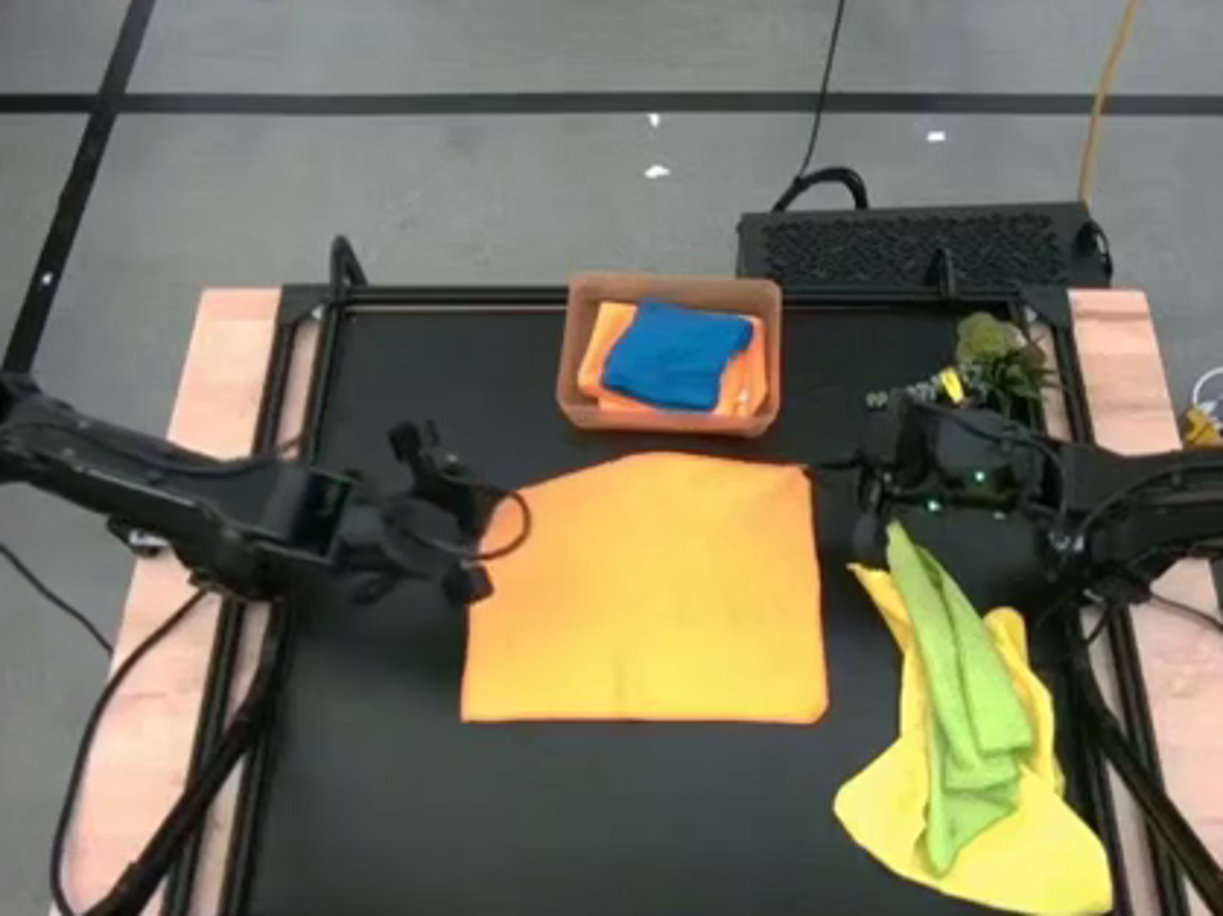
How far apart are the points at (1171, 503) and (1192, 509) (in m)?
0.093
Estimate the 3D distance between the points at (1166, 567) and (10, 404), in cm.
102.6
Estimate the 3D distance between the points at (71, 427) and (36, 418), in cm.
2.3
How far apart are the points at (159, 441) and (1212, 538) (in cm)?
89.3
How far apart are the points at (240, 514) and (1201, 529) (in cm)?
82.5
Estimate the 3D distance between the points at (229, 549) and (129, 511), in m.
0.098
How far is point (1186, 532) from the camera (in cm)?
85.1
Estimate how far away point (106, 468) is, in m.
0.699
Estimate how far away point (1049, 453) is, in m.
0.840
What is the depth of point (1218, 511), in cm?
83.2
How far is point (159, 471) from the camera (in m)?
0.713
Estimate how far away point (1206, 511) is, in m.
0.842
